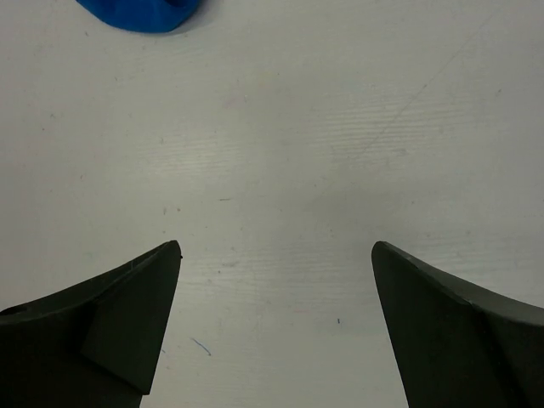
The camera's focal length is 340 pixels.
the blue cloth @ 144,16 lateral offset from jaws ... 11.2 cm left.
tool tip to the blue cloth @ 144,16 along axis ... 22.1 cm.
